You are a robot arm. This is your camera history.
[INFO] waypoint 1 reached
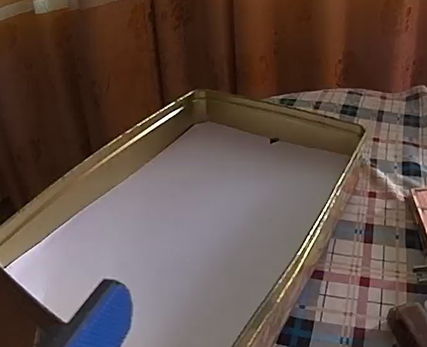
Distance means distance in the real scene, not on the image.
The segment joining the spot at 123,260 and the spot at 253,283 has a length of 9.8 centimetres.
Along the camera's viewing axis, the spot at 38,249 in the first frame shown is 28.2 centimetres out.
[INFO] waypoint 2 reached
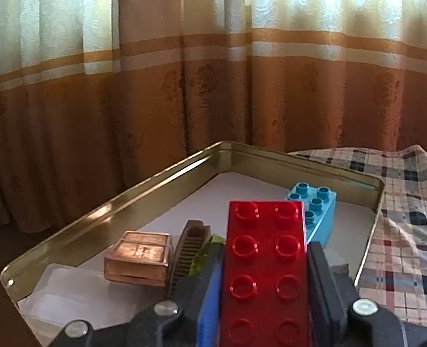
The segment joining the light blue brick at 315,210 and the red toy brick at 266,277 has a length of 9.6 centimetres.
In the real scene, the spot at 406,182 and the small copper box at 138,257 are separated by 34.9 centimetres, point to point.
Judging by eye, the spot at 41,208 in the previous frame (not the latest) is 28.0 centimetres from the camera.
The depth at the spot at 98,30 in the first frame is 70.1 centimetres.
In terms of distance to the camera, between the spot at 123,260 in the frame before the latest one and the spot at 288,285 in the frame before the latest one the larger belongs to the spot at 123,260 in the frame before the latest one.
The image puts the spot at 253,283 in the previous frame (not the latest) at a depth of 25.4 centimetres.
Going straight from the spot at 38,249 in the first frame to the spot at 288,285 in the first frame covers 19.7 centimetres.
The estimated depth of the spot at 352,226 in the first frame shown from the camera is 30.6 centimetres.
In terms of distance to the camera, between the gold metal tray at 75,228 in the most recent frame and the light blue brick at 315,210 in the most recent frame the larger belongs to the gold metal tray.
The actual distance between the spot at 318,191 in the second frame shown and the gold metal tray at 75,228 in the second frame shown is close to 18.3 centimetres.
